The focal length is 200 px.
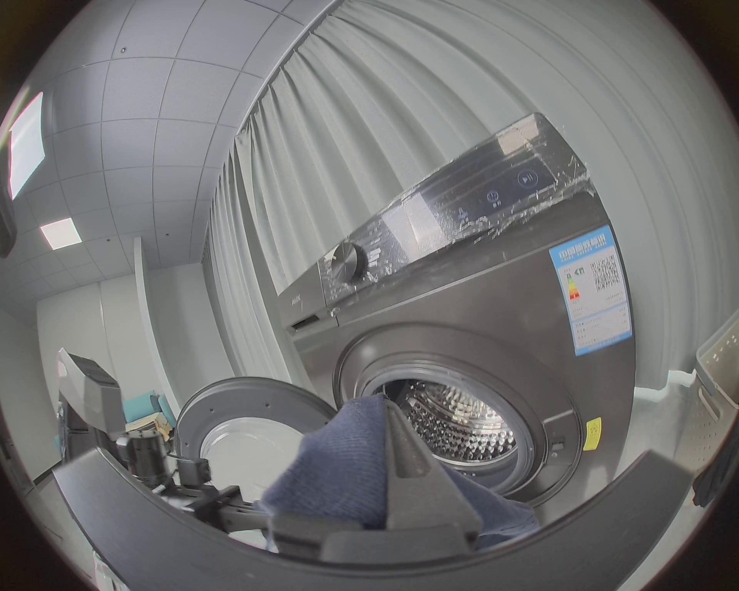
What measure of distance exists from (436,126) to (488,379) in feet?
2.822

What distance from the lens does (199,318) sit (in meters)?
3.136

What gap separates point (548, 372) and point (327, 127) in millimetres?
1358

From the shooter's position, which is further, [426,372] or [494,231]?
[426,372]

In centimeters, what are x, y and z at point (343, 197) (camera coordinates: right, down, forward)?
(-13.3, -48.7, 92.3)

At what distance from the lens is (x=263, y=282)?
1340 millimetres

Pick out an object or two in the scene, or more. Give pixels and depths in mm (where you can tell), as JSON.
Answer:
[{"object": "drum", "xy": [453, 424], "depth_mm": 506}, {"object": "garment", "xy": [339, 462]}, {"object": "pale perforated laundry basket", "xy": [719, 384]}]

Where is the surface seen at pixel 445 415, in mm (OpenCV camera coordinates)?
(235, 374, 542)

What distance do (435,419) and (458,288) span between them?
1.663ft

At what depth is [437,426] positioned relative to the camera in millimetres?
495

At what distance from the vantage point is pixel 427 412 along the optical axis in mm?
564

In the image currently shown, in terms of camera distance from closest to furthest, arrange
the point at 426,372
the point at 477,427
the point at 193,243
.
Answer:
the point at 426,372 < the point at 477,427 < the point at 193,243

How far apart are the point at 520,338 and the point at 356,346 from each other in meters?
0.254

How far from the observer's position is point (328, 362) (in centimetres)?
40.1

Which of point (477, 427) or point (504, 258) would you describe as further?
point (477, 427)

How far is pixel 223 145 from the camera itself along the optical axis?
154.2 centimetres

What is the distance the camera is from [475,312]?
20.2cm

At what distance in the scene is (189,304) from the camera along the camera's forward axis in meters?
3.087
